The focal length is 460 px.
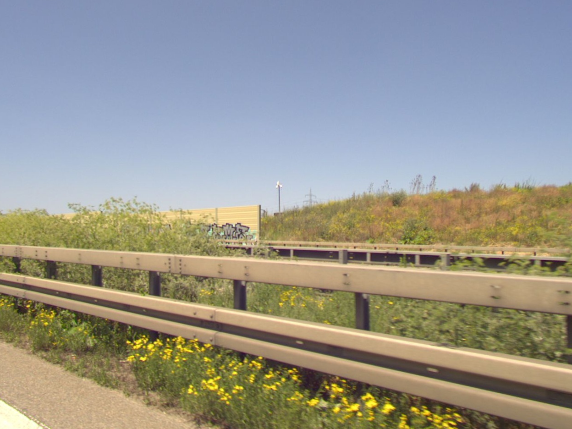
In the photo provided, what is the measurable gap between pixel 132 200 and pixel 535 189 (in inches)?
1269

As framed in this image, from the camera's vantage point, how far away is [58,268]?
841 cm

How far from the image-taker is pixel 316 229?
35690mm

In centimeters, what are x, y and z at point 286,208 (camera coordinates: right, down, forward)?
(2, -52, 4358)

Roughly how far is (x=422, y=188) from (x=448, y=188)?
2706 mm

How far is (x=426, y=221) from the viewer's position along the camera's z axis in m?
32.0

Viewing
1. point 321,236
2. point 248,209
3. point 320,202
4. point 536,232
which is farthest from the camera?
point 320,202

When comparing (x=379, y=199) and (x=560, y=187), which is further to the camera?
(x=379, y=199)

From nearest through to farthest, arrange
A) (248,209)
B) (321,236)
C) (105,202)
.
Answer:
(105,202) → (321,236) → (248,209)

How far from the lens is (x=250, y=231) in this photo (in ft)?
22.5

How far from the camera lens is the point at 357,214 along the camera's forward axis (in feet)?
120

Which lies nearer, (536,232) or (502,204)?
(536,232)

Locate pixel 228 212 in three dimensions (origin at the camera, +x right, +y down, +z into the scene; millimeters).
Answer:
(-4890, -144, 38776)

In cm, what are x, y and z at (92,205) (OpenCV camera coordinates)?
(-304, -13, 705)

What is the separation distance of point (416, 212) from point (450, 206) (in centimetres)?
234

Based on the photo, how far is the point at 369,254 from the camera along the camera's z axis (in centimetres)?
609

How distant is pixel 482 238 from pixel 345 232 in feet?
31.8

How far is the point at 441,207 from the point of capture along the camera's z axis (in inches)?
1293

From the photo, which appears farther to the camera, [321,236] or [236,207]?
[236,207]

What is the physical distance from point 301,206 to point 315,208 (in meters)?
1.26

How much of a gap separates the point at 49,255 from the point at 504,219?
28.1 m

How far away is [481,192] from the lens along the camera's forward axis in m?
34.4

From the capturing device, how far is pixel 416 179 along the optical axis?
38.2 m
